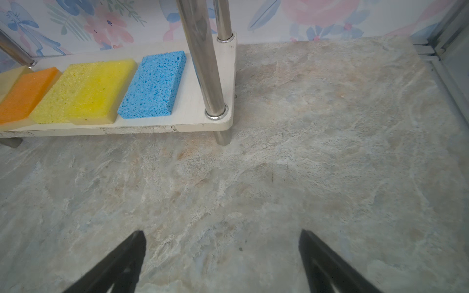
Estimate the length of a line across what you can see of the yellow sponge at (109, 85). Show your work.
Real size ≈ 12.1 cm
Endpoints: (83, 124), (129, 58)
Apparent size = √((129 - 83)² + (124 - 58)²) = 80 px
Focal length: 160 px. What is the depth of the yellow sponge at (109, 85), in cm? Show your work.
Depth = focal length · real size / apparent size = 160 · 12.1 / 80 = 24.2 cm
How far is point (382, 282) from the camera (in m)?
0.16
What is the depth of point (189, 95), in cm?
23.5
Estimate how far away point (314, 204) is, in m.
0.20
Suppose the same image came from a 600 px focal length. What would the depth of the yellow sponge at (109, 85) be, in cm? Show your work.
Depth = focal length · real size / apparent size = 600 · 12.1 / 80 = 90.8 cm
